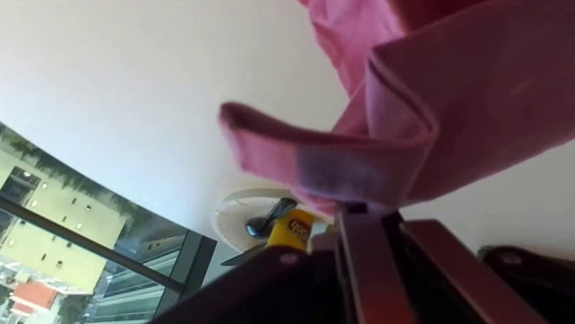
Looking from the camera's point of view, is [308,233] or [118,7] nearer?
[118,7]

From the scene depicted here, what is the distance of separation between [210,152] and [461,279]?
1.286 feet

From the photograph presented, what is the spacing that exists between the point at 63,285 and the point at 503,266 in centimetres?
425.5

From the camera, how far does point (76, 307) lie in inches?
159.11

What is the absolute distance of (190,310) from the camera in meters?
0.096

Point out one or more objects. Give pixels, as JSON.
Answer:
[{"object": "pink cloth", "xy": [517, 71]}]

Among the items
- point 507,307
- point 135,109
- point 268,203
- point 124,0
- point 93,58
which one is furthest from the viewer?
point 268,203

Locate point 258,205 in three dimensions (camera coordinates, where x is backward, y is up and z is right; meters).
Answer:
(-0.525, -0.046, -0.031)

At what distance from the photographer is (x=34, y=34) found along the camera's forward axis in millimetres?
382

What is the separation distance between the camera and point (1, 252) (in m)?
3.752

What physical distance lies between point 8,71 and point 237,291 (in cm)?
43.8

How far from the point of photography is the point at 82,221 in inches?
139.48

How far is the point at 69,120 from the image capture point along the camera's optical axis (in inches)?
19.91

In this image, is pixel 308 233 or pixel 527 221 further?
pixel 308 233

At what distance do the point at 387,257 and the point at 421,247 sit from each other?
1.7 cm

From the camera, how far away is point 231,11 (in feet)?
0.991

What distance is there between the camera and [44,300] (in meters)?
3.976

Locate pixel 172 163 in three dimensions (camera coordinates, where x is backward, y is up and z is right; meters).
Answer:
(-0.527, -0.001, -0.123)
